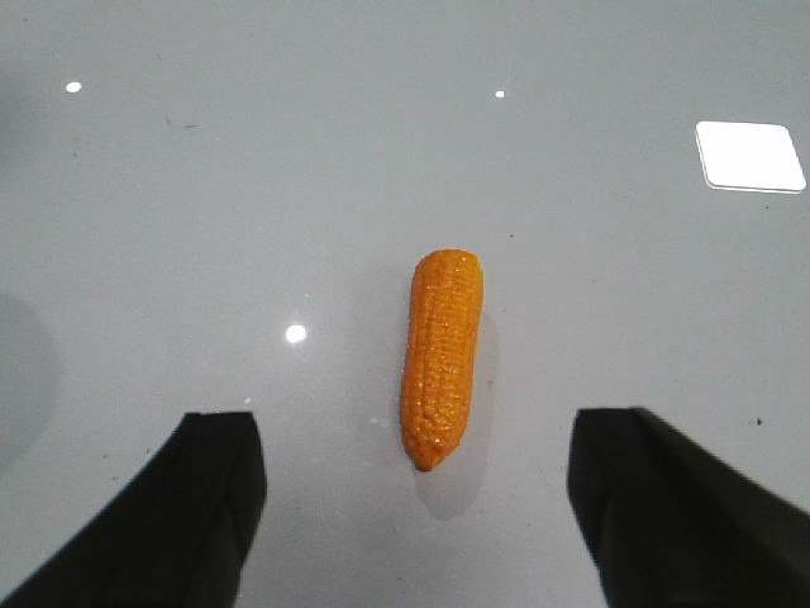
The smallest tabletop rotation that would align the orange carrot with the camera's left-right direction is 85°.
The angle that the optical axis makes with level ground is 56°.
